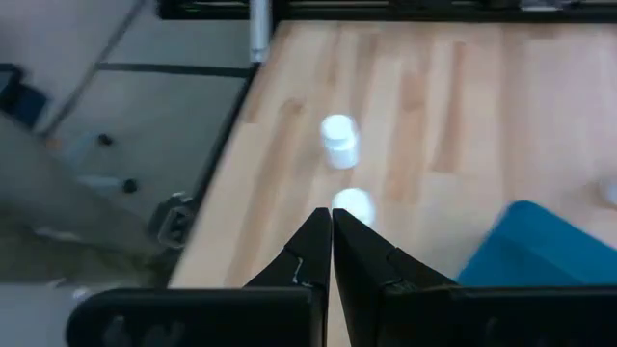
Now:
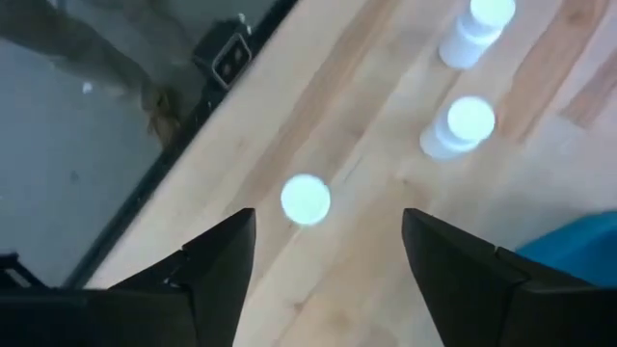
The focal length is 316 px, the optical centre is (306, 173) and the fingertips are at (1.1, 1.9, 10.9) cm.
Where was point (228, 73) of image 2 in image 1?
[178, 235]
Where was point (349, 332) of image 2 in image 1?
out of view
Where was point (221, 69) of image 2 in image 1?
[171, 235]
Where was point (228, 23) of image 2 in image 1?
[167, 202]
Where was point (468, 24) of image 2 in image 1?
[328, 141]
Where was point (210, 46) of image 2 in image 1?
[157, 222]
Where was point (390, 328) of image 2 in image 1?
out of view
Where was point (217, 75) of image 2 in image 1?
[168, 242]
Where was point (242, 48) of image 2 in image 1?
[182, 216]
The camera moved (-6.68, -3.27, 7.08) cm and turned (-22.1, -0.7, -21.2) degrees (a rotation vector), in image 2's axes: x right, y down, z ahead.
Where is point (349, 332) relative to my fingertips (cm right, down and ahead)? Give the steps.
In image 1: out of view, so can't triangulate
Depth by eye ≈ 28.4 cm
Right of the camera = (x − centre x) × depth ÷ focal length = (349 − 306) × 28.4 ÷ 316 = 3.9 cm
Down from the camera = (y − centre y) × depth ÷ focal length = (332 − 173) × 28.4 ÷ 316 = 14.3 cm
Offset = (right, down, depth) − fingertips = (3.9, 14.3, 28.4) − (1.1, 1.9, 10.9) = (2.8, 12.4, 17.5) cm
Is that point where the fingertips would close? no
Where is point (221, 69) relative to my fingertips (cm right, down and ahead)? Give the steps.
In image 1: (171, 235)
Lens distortion: small
Without the rotation = (171, 235) rotated by (22.1, 0.7, 21.2) degrees = (181, 60)
Shift in x = 181 − 221 = -40 px
Pixels from centre = 181 − 306 = -125 px
Depth = (focal length × move right − pixels from centre × move ahead) ÷ shift = (316 × (-6.68) − (-125) × 7.08) ÷ (-40) = (-2110.88 − (-885)) ÷ (-40) = -1225.88 ÷ (-40) = 30.6 cm
Right of the camera = (x − centre x) × depth ÷ focal length = (221 − 306) × 30.6 ÷ 316 = -8.2 cm
Down from the camera = (y − centre y) × depth ÷ focal length = (69 − 173) × 30.6 ÷ 316 = -10.1 cm
Offset = (right, down, depth) − fingertips = (-8.2, -10.1, 30.6) − (1.1, 1.9, 10.9) = (-9.3, -12.0, 19.7) cm
Is that point where the fingertips would close? no
